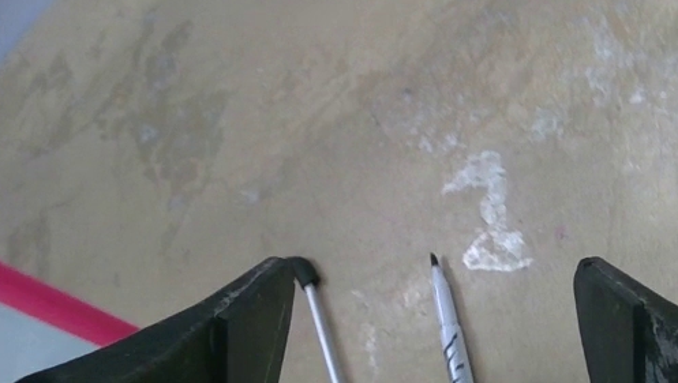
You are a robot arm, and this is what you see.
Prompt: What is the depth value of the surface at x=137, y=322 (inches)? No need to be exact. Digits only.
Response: 17

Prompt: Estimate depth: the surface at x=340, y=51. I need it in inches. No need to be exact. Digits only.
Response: 14

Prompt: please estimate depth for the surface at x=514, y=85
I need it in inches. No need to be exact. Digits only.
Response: 11

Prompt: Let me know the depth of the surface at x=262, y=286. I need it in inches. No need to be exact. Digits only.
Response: 5

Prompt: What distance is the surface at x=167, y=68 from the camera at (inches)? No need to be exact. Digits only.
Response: 19

